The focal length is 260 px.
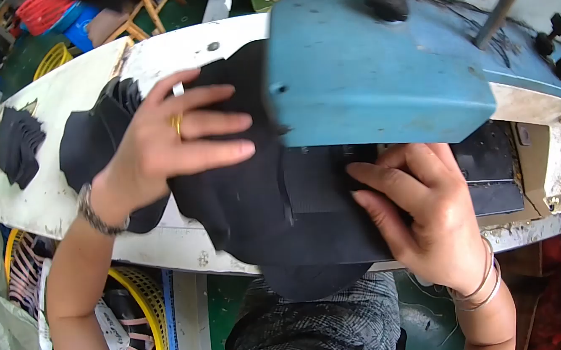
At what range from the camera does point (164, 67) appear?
1.665 ft

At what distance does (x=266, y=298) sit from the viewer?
17.91 inches

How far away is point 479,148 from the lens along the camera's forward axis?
188mm

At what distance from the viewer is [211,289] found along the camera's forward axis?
3.703ft

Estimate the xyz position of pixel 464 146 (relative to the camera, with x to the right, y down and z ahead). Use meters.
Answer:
(0.169, -0.027, 0.192)

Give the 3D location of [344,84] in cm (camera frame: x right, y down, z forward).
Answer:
(2.5, -3.6, 9.6)

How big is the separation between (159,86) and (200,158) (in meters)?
0.079

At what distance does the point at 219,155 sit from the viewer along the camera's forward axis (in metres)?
0.194

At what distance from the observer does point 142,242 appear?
413 millimetres

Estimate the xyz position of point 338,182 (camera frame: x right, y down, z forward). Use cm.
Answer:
(4.7, 0.6, 20.6)

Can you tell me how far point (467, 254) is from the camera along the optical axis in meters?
0.138

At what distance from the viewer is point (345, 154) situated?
210 millimetres

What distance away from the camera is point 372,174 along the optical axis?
0.171 m
